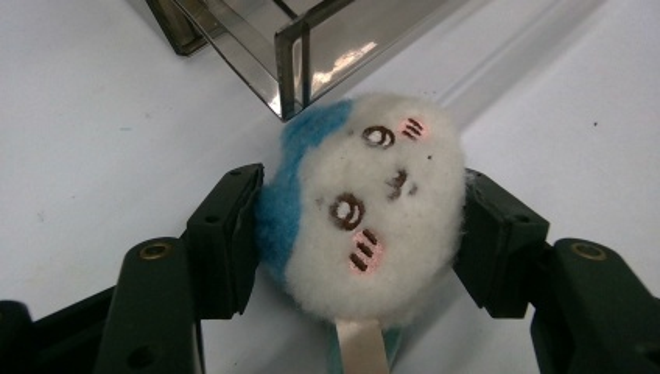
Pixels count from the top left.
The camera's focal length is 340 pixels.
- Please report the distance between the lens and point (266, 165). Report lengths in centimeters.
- ~11.4 centimeters
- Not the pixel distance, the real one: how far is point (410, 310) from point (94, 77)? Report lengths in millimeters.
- ~138 millimeters
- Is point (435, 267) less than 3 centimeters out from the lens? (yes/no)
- No
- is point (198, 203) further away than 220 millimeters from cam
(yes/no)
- No
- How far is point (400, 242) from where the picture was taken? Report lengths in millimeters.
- ~67 millimeters
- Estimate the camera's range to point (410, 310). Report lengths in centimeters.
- ~7.1 centimeters
